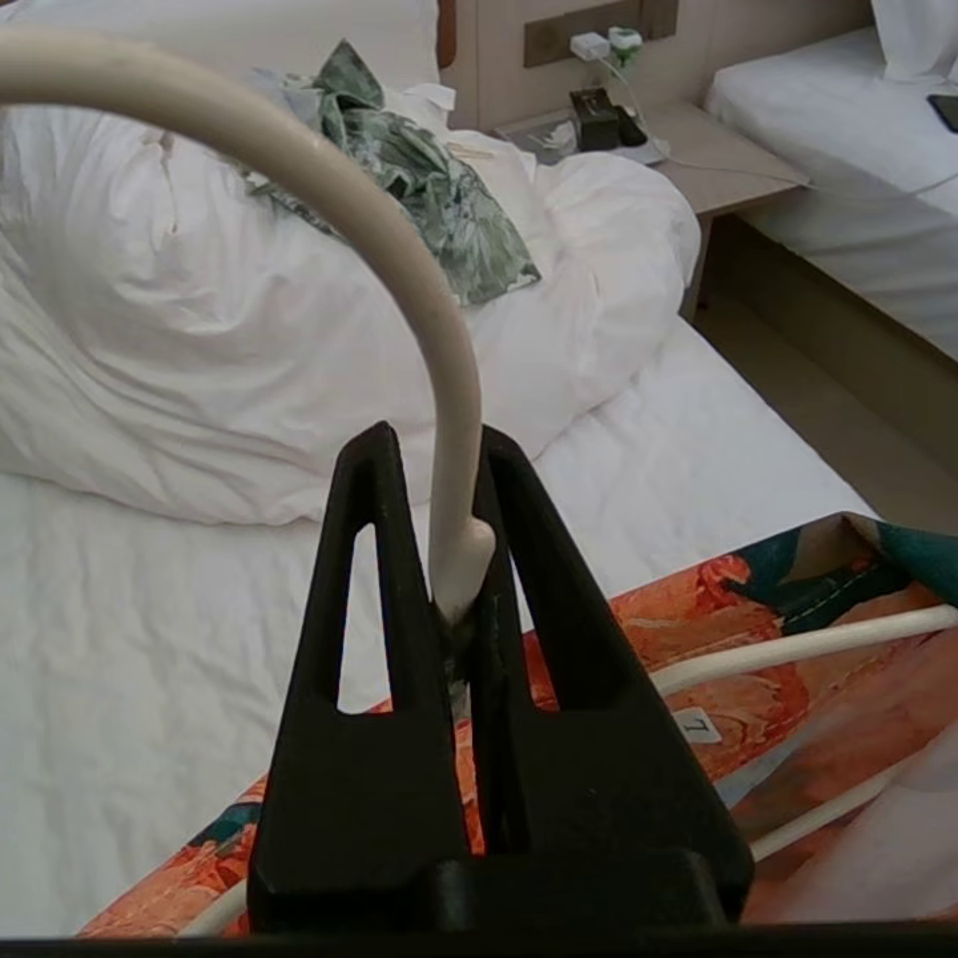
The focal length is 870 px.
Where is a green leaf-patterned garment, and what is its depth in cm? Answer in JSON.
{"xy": [430, 185], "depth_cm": 98.2}
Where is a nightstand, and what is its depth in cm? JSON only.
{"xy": [697, 147], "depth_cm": 186.8}
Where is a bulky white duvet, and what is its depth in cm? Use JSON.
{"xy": [166, 334], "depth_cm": 96.4}
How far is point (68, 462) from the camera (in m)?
1.110
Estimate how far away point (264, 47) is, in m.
1.408
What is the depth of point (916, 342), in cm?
175.1
